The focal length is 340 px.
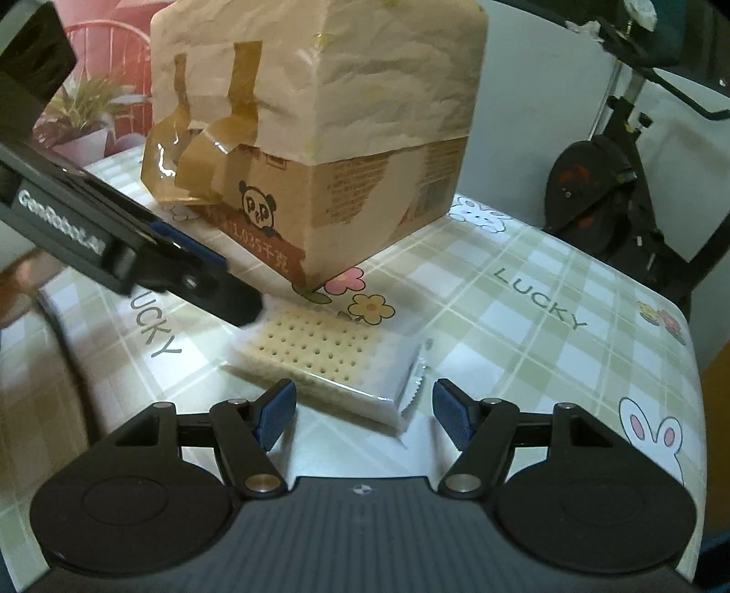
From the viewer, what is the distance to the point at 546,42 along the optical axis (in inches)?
35.96

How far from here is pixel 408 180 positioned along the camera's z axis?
0.842ft

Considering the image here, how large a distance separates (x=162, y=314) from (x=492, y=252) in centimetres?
28.9

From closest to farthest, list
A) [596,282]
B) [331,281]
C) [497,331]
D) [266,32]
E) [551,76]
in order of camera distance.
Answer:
[266,32] < [497,331] < [331,281] < [596,282] < [551,76]

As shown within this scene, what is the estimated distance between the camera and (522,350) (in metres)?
0.21

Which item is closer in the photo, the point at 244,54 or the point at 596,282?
the point at 244,54

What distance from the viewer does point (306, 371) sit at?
0.543 ft

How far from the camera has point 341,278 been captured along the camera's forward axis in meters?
0.26

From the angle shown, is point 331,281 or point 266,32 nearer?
point 266,32

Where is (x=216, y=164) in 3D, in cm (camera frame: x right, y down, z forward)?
(-8.4, -8.1, 17.4)

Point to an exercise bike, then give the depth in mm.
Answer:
[612,174], 849 mm

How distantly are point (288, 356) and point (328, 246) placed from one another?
87 millimetres

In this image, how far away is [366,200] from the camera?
0.23m

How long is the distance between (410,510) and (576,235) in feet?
4.52

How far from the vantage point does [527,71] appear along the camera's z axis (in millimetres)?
1010

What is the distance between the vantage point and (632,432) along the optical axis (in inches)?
6.34

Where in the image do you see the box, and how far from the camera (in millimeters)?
(320, 114), 156 millimeters

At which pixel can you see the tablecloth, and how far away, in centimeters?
(525, 329), 23.1 centimeters

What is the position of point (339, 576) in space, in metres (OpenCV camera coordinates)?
(-0.003, 0.037, 0.035)

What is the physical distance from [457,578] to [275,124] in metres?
0.20
